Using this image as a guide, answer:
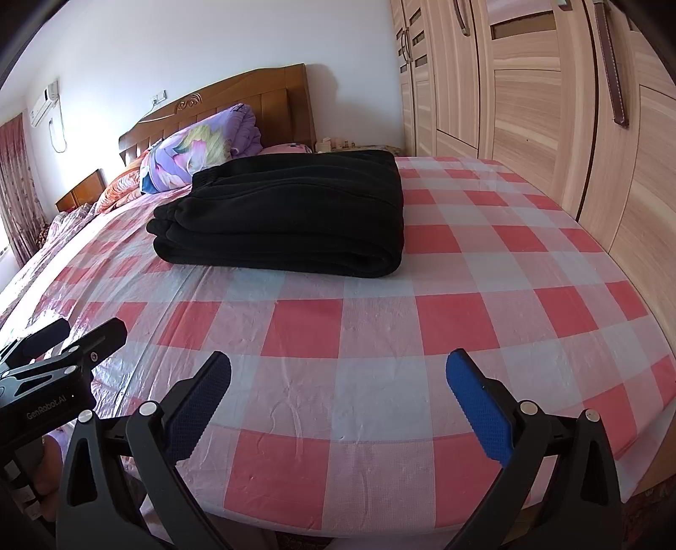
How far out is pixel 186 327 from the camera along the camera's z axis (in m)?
0.200

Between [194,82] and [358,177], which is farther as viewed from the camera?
[194,82]

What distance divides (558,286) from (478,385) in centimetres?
18.3

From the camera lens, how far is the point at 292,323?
0.624 feet

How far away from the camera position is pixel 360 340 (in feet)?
0.559

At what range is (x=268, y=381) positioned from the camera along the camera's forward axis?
0.502 ft

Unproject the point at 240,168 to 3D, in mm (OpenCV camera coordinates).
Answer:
(-144, -164, 333)

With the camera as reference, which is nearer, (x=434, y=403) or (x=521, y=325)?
(x=434, y=403)

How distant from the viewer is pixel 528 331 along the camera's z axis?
0.492 ft

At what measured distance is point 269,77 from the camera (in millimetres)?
1260

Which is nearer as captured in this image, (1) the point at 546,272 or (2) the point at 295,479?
(2) the point at 295,479

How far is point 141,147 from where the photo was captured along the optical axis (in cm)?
148.8

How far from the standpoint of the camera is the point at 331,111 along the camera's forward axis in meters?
1.484

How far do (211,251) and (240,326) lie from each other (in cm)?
9.1

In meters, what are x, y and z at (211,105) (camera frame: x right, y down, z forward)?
(-0.889, -1.222, 1.346)

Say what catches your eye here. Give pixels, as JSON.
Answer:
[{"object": "bed", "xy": [380, 525]}]

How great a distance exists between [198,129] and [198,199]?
1192 mm

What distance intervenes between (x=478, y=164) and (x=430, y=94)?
27.55 inches
